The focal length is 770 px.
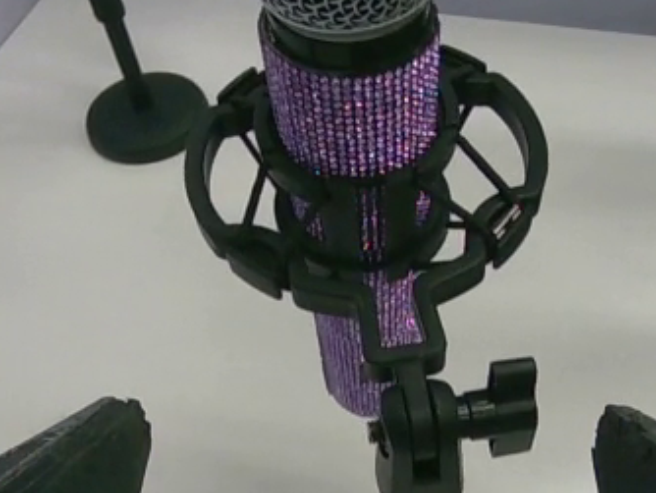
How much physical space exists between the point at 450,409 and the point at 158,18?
742 mm

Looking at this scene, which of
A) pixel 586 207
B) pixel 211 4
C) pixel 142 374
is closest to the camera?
pixel 142 374

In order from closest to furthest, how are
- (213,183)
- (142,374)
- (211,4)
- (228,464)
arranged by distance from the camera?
(228,464) → (142,374) → (213,183) → (211,4)

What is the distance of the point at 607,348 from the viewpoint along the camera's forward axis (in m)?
0.514

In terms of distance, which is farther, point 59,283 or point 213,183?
point 213,183

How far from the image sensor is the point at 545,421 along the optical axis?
483 mm

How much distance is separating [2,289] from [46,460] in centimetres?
53.9

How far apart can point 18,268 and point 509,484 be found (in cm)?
40.7

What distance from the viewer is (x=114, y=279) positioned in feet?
1.967

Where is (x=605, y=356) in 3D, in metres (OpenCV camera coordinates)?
(0.190, 0.075, 0.509)

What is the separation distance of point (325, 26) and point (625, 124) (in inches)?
22.10

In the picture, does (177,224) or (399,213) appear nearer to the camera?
(399,213)

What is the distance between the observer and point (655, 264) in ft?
1.825

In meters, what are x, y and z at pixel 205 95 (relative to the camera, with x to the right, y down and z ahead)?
(-0.108, -0.134, 0.718)

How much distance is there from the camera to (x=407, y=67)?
17.3 centimetres

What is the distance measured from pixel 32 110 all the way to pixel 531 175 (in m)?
0.641

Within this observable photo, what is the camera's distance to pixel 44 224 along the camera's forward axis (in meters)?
0.645

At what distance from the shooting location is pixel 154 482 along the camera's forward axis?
1.593ft

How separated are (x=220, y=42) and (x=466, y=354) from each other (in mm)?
429

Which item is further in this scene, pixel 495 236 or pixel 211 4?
pixel 211 4

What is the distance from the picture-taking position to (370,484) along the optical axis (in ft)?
1.537

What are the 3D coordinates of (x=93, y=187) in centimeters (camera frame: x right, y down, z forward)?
(-19.5, -4.8, 66.9)

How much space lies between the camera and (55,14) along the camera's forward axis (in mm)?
847
